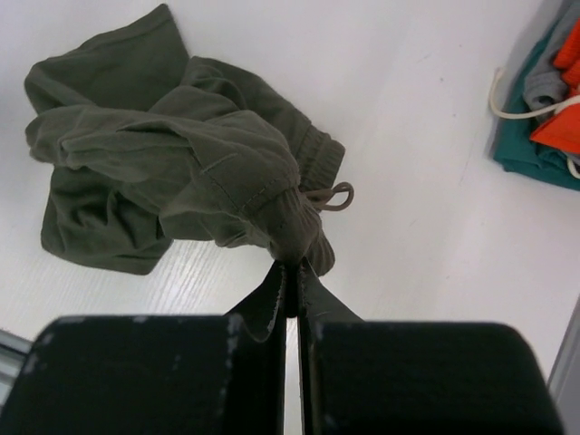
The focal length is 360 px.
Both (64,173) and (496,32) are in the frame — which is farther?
(496,32)

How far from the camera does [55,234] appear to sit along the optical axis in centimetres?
36.6

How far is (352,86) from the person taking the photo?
0.43 metres

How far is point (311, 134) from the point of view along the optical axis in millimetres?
408

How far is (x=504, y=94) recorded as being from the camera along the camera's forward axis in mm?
461

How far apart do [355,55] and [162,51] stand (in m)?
0.23

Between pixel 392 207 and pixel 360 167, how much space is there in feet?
0.21

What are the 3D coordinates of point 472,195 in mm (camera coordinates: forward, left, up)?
(450, -231, 28)

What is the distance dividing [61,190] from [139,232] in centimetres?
8.7

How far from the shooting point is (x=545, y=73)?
40.0 centimetres

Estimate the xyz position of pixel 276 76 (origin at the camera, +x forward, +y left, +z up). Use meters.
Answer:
(0.421, 0.016, 0.167)

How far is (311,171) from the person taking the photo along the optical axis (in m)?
0.41

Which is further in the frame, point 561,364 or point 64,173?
point 561,364

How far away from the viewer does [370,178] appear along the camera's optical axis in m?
0.43

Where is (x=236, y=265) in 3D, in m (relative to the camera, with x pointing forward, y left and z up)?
(0.405, 0.062, -0.055)

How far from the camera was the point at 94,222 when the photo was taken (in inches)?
14.07

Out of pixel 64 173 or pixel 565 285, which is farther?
pixel 565 285

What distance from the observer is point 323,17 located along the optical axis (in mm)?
433

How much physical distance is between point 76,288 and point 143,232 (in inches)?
3.93

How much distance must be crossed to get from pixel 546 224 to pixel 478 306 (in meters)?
0.14

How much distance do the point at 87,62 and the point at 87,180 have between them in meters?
0.13
